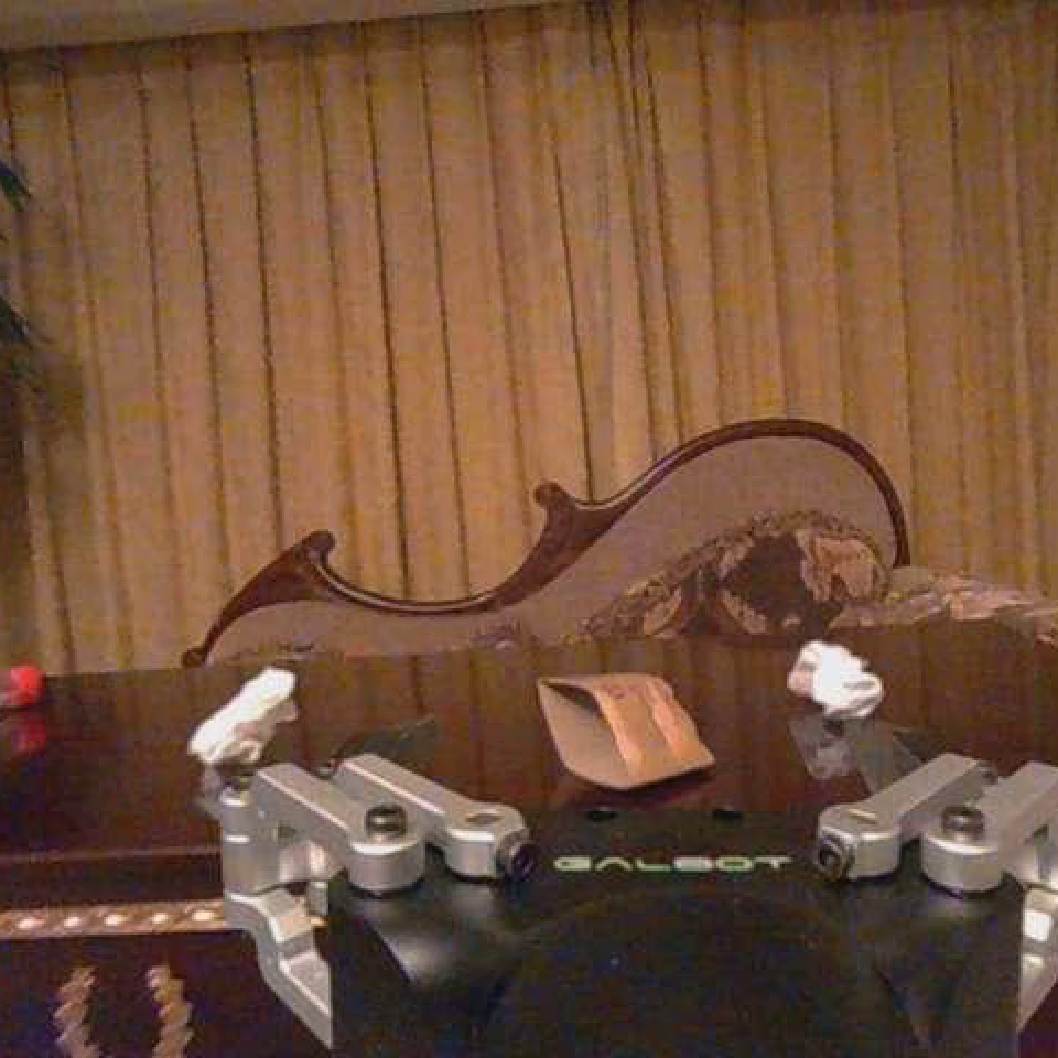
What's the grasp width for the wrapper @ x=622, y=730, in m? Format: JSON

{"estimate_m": 0.081}

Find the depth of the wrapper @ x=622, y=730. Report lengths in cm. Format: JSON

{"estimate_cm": 43.6}

